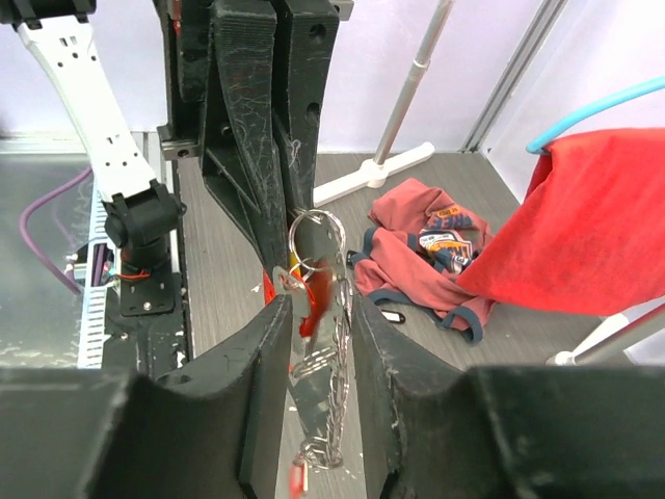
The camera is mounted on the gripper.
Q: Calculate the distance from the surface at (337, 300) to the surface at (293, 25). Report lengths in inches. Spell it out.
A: Four inches
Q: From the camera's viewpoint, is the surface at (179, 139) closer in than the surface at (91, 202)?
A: Yes
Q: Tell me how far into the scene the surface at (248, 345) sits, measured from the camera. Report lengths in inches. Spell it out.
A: Four inches
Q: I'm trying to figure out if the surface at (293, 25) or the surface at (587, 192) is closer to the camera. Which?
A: The surface at (293, 25)
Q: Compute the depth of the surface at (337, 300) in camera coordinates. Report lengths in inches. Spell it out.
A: Six inches
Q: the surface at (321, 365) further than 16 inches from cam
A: No
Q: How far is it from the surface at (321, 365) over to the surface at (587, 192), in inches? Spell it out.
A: Fifteen inches
